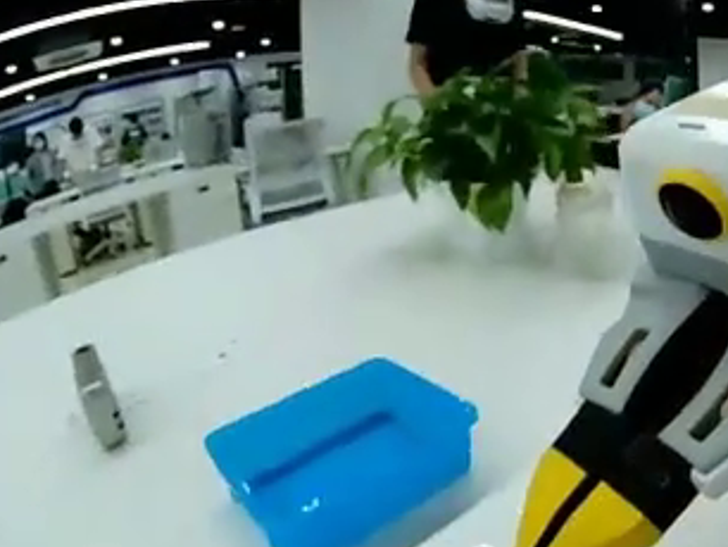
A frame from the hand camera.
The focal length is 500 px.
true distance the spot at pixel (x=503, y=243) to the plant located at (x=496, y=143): 1 foot
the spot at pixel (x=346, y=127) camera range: 11 feet
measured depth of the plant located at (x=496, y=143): 2 feet
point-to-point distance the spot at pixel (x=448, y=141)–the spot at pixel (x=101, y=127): 18 feet
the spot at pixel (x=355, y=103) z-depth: 11 feet
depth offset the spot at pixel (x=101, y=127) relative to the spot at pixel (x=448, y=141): 14 feet
